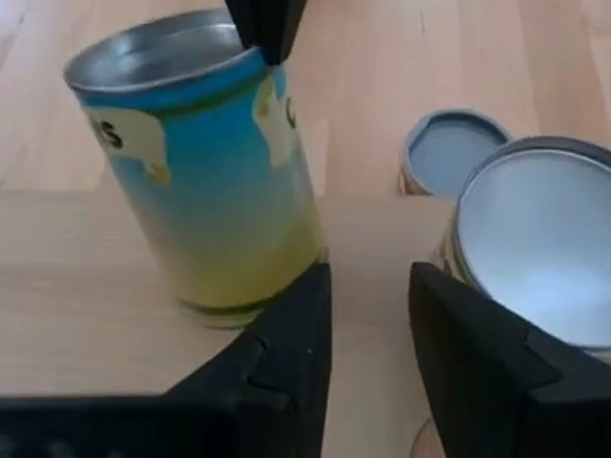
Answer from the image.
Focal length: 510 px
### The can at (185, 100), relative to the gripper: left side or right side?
left

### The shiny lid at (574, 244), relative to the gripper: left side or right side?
right

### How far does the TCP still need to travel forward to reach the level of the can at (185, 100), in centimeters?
~4.2 cm

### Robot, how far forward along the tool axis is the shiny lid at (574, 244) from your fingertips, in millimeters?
~41 mm

